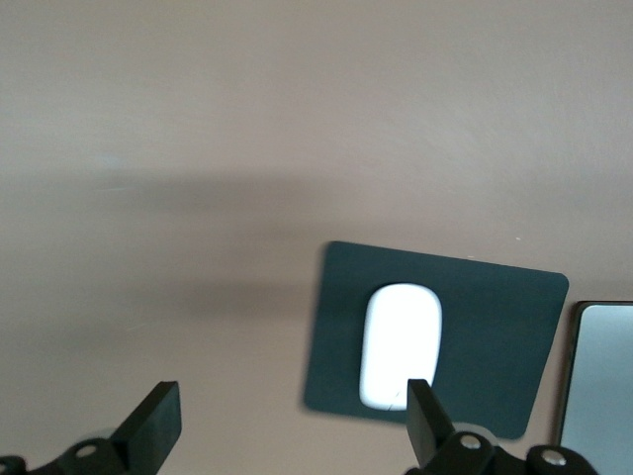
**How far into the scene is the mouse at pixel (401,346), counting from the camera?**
Approximately 31.0 cm.

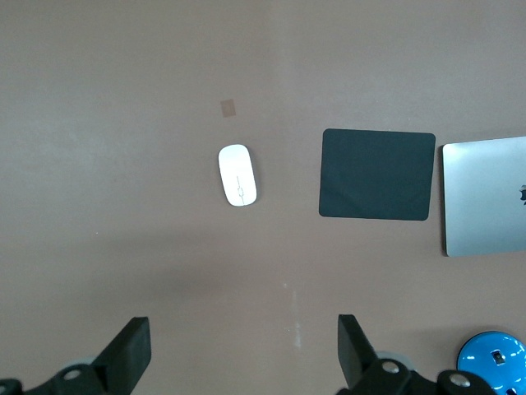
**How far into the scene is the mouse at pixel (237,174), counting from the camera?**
Approximately 58.0 cm.

